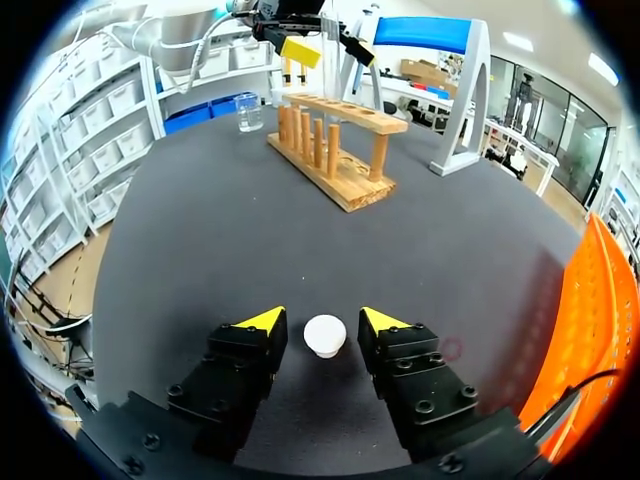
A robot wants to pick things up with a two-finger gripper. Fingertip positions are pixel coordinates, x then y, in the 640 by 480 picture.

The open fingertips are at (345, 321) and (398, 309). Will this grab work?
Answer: No

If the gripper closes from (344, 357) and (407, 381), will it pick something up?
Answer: No

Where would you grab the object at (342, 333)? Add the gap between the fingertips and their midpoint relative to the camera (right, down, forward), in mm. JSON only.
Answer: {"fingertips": [[289, 342], [361, 341]], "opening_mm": 43, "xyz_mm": [1, 64, 112]}

